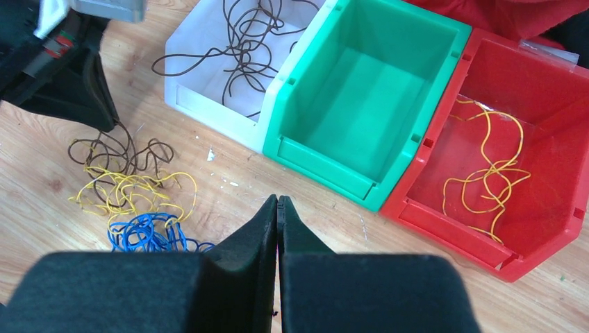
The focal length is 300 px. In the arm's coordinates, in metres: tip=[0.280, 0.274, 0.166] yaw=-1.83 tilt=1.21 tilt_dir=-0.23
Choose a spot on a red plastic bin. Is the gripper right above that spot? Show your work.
Red plastic bin: pixel (518, 82)
Where the gripper would land: (294, 237)
Gap right in the image ≈ 0.212 m
Gap up in the image ≈ 0.135 m
Image right, in the arm's axes = (cos(yaw), sin(yaw)) = (cos(-1.83), sin(-1.83)) = (-0.256, -0.967)
Image up, in the arm's axes = (-sin(yaw), cos(yaw)) = (0.967, -0.256)
Move = gap right * image right + gap up * image up = 0.212 * (-0.256, -0.967) + 0.135 * (0.967, -0.256) = (0.076, -0.240) m
Goal = tip + move = (0.280, 0.274) + (0.076, -0.240) = (0.356, 0.034) m
Length of the move = sqrt(0.076^2 + (-0.240)^2) = 0.252 m
Lined up (within 0.02 m)? 0.252 >= 0.02, so no
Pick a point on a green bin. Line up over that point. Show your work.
Green bin: pixel (358, 96)
Where the gripper would land: (294, 237)
Gap right in the image ≈ 0.072 m
Gap up in the image ≈ 0.153 m
Image right, in the arm's axes = (cos(yaw), sin(yaw)) = (cos(-1.83), sin(-1.83)) = (-0.256, -0.967)
Image up, in the arm's axes = (-sin(yaw), cos(yaw)) = (0.967, -0.256)
Move = gap right * image right + gap up * image up = 0.072 * (-0.256, -0.967) + 0.153 * (0.967, -0.256) = (0.130, -0.109) m
Goal = tip + move = (0.280, 0.274) + (0.130, -0.109) = (0.410, 0.165) m
Length of the move = sqrt(0.130^2 + (-0.109)^2) = 0.170 m
Already lined up (within 0.02 m)? 0.170 >= 0.02, so no
